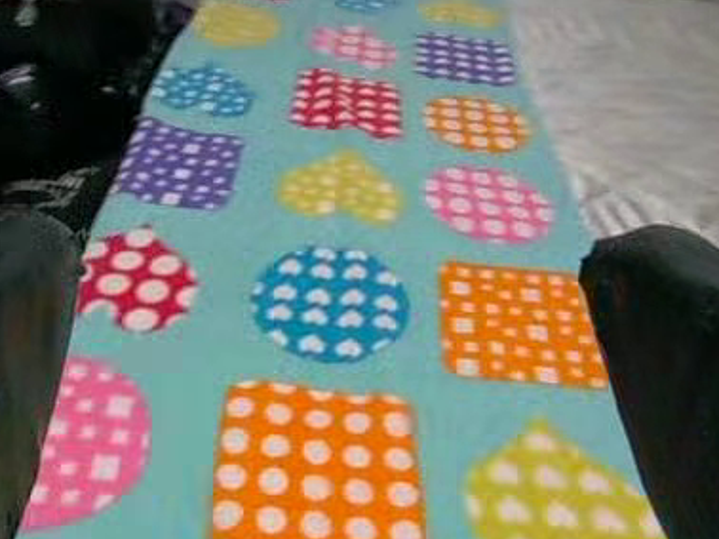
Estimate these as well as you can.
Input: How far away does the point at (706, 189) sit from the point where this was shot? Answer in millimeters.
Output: 899 mm.
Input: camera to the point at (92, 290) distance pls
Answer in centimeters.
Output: The point at (92, 290) sits about 62.6 cm away.
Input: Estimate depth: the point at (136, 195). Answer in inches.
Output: Estimated at 28.9 in.
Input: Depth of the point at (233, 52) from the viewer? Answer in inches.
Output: 38.6 in from the camera.
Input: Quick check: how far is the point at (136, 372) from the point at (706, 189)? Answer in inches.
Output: It's about 25.9 in.
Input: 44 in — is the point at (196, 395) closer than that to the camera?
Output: Yes.
